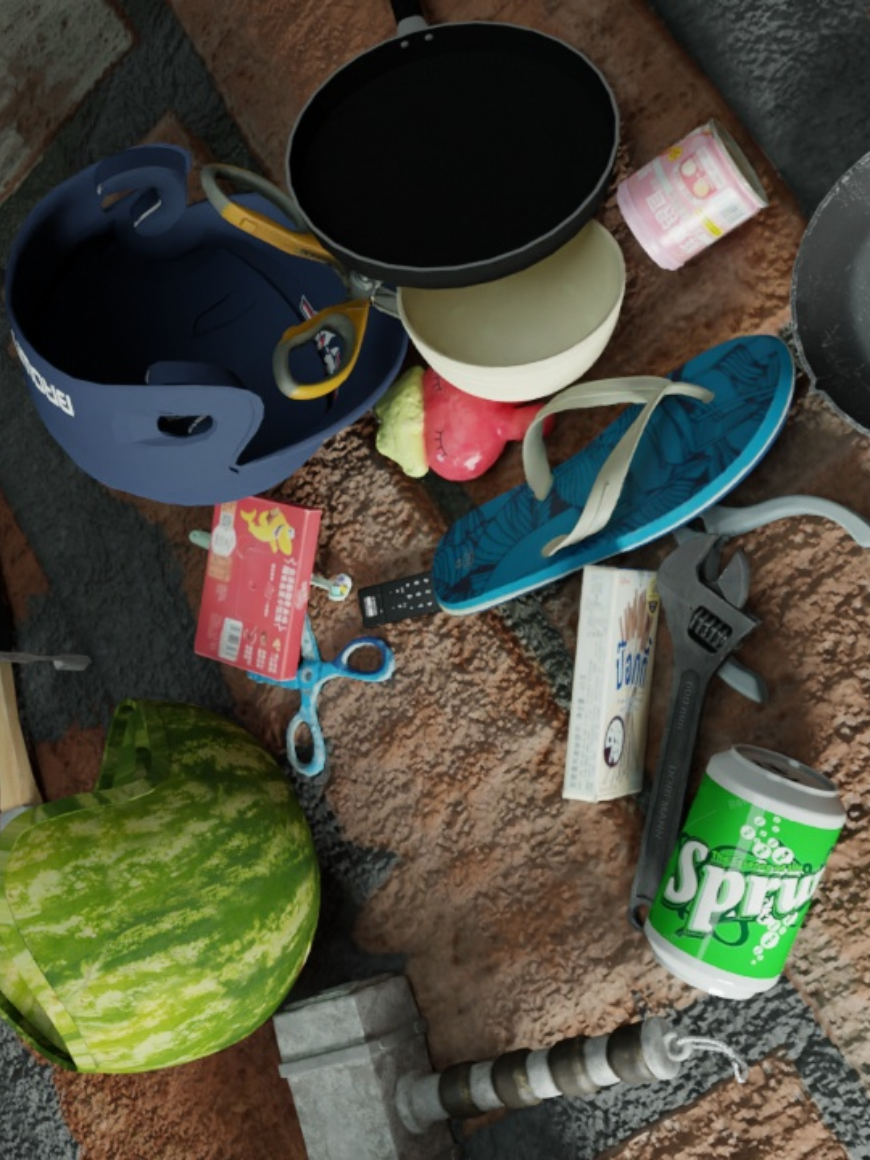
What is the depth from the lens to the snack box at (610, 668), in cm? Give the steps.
Edges: (622, 568), (601, 802)
True span across the line of sight: about 15.3 cm
Span in pixels = sqrt((622 - 601)^2 + (802 - 568)^2) = 235 px
Focal length: about 1480 px
Distance from the camera = focal length * true span / span in pixels = 1480 * 15.3 / 235 = 96.4 cm
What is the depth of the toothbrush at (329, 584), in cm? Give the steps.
Edges: (189, 541), (352, 591)
True span across the line of sight: about 13.2 cm
Span in pixels = sqrt((352 - 189)^2 + (591 - 541)^2) = 170 px
Distance from the camera = focal length * true span / span in pixels = 1480 * 13.2 / 170 = 114.9 cm
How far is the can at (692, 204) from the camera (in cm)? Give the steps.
Edges: (633, 235), (745, 156)
True span across the line of sight: about 8.8 cm
Span in pixels = sqrt((745 - 633)^2 + (235 - 156)^2) = 137 px
Distance from the camera = focal length * true span / span in pixels = 1480 * 8.8 / 137 = 95.1 cm
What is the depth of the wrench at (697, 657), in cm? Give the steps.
Edges: (677, 531), (647, 909)
True span across the line of sight: about 24.5 cm
Span in pixels = sqrt((677 - 647)^2 + (909 - 531)^2) = 379 px
Distance from the camera = focal length * true span / span in pixels = 1480 * 24.5 / 379 = 95.7 cm
